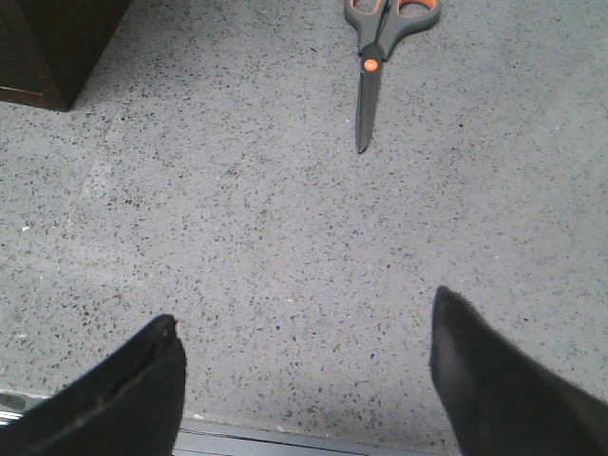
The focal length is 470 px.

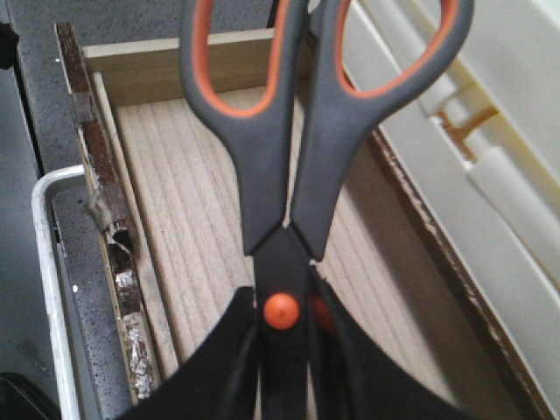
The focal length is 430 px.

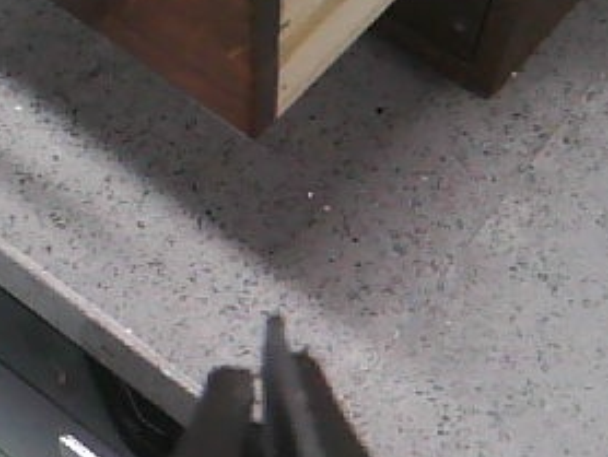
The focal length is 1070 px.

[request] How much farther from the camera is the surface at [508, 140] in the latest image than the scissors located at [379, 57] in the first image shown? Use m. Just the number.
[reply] 0.078
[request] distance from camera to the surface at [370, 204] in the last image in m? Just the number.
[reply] 0.412
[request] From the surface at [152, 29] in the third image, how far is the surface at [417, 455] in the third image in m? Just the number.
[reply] 0.169
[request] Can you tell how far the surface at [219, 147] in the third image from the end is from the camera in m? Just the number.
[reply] 0.305
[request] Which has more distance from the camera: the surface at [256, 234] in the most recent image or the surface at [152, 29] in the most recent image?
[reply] surface at [256, 234] in the most recent image
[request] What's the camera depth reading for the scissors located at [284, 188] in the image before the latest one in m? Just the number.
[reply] 0.113
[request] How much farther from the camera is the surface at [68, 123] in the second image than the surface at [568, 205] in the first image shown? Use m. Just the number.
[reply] 0.120
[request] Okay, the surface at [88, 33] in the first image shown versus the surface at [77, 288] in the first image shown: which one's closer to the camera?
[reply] surface at [77, 288] in the first image shown
